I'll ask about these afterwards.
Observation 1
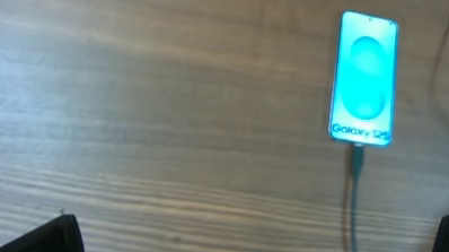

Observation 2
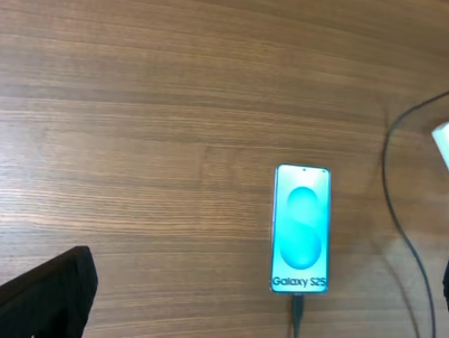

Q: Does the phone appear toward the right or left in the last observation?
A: Right.
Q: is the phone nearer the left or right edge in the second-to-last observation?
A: Right.
